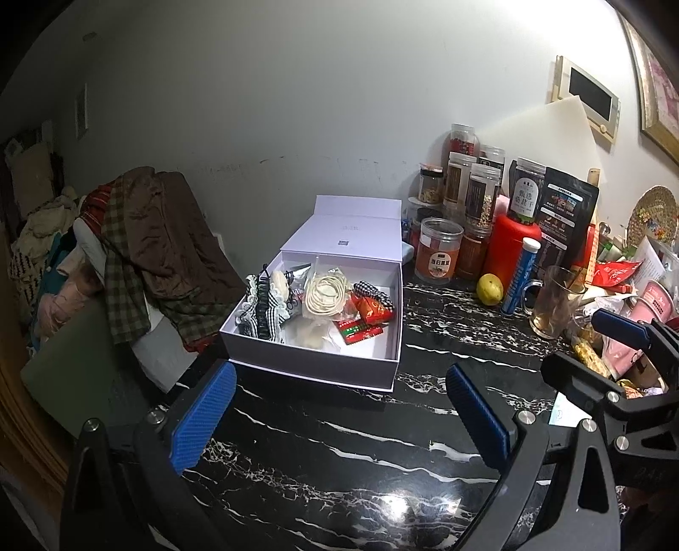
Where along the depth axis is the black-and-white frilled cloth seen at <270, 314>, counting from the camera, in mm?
335 mm.
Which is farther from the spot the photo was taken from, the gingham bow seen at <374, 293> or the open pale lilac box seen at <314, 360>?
The gingham bow lies farther out.
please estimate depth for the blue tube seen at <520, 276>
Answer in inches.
I'd say 14.3 in.
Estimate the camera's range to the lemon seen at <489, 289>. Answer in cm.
40.9 cm from the camera.
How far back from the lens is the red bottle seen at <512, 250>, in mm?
Looks like 394 mm.
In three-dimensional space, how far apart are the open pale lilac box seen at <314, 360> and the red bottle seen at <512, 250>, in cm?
About 38.7 cm, straight-line.
